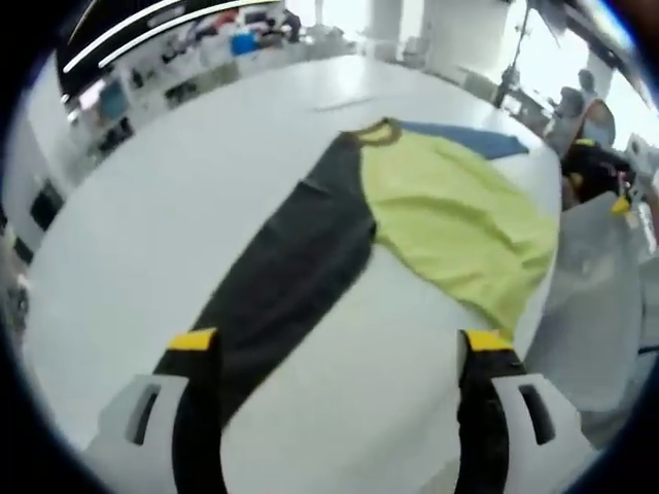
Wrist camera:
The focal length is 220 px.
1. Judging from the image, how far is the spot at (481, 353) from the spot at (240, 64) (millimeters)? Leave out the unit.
2460
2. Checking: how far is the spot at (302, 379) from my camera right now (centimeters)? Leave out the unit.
16.9
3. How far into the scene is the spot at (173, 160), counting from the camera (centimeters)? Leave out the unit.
36.0
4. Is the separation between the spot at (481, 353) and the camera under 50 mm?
No
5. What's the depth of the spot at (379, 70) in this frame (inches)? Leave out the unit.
28.7
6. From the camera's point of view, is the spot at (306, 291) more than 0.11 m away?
Yes
